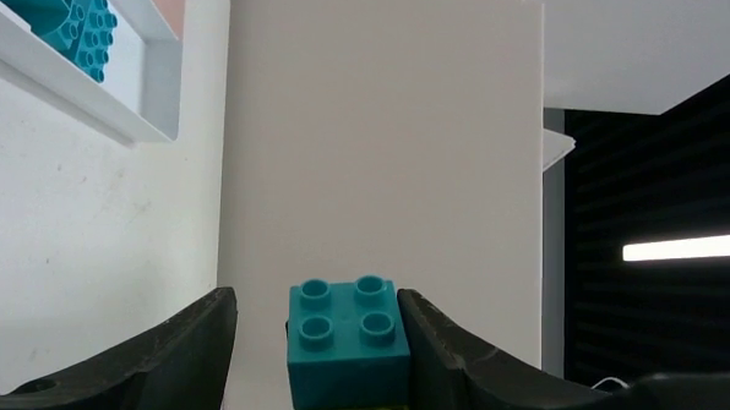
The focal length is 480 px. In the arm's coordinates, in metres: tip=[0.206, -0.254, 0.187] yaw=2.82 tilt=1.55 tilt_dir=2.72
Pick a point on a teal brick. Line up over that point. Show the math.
Teal brick: pixel (349, 342)
Going straight down, the gripper lands at: (321, 297)
Error right in the image ≈ -0.020 m (as if seen from straight overhead; perspective puts the point's pixel right of the landing spot)
Error up in the image ≈ 0.015 m (as if seen from straight overhead; perspective puts the point's pixel below the landing spot)
Image right, in the arm's axes = (cos(yaw), sin(yaw)) = (cos(2.82), sin(2.82)) = (-0.949, 0.316)
Image up, in the arm's axes = (-sin(yaw), cos(yaw)) = (-0.316, -0.949)
Move = error right × image right + error up × image up = -0.020 × (-0.949, 0.316) + 0.015 × (-0.316, -0.949) = (0.014, -0.021) m
New position = tip + move = (0.206, -0.254) + (0.014, -0.021) = (0.220, -0.275) m
Length of the move = √(0.014² + (-0.021)²) = 0.025 m
Lined up already (within 0.02 m)? 0.025 ≥ 0.02, so no
